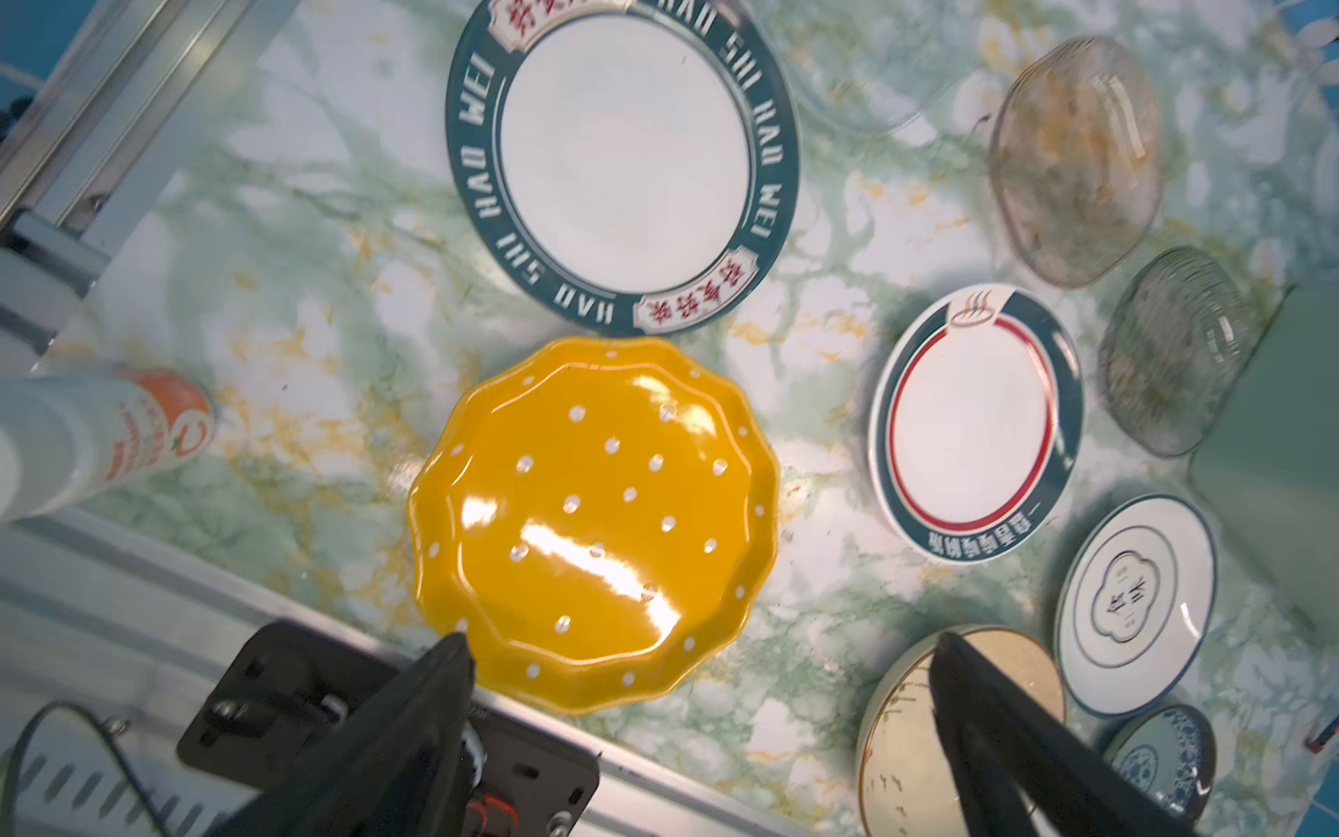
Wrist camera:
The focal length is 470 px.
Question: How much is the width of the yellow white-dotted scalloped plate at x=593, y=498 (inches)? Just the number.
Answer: 8.0

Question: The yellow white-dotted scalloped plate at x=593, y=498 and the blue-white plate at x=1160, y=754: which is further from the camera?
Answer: blue-white plate

